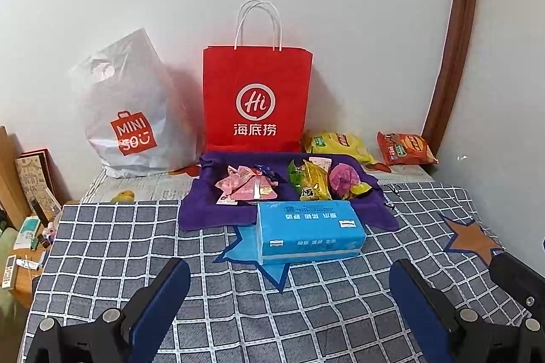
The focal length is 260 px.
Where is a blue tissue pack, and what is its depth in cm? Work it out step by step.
Location: (297, 231)
Edge pixels: (256, 233), (363, 229)
Apparent size = √((363 - 256)² + (233 - 229)²) = 107 px
Actual size ≈ 15.9 cm
Distance from the camera = focal length × actual size / apparent size = 260 × 15.9 / 107 = 38.6 cm
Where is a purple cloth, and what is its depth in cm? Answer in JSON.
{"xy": [199, 212], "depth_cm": 41.0}
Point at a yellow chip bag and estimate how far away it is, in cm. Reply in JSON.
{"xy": [328, 142], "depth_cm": 66.1}
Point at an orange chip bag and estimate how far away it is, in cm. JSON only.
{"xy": [398, 148], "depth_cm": 71.0}
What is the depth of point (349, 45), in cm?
58.8
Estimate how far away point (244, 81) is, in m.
0.505
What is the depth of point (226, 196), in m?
0.473
